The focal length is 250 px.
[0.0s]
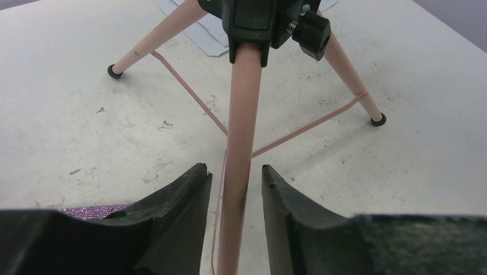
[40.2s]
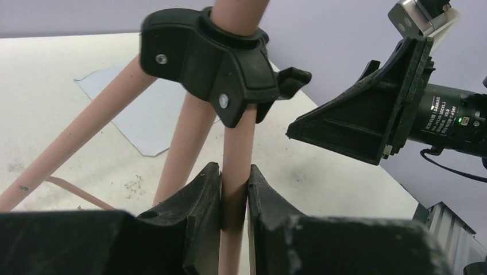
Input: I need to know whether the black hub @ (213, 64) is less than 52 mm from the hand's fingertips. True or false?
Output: false
